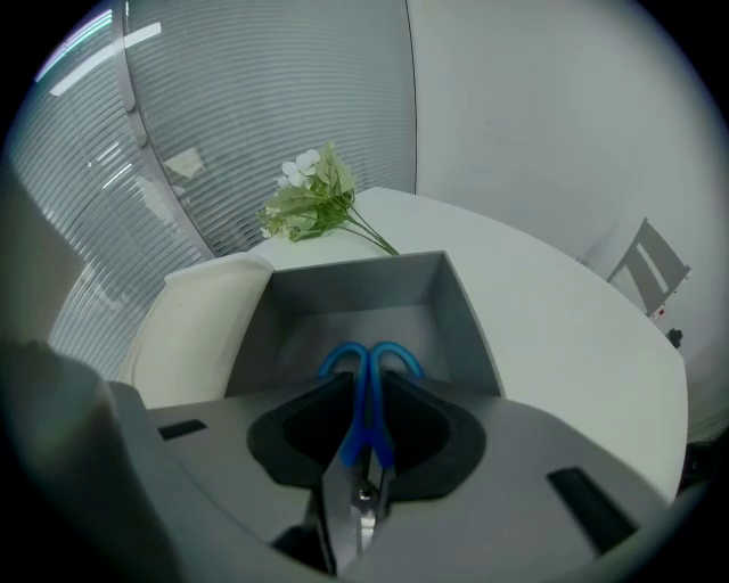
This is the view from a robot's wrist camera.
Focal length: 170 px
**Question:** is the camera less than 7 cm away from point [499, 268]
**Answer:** no

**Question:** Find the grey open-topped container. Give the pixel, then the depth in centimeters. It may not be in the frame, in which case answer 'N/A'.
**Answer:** [341, 297], 15 cm

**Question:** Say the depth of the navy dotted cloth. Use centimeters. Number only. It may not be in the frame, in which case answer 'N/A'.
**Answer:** N/A

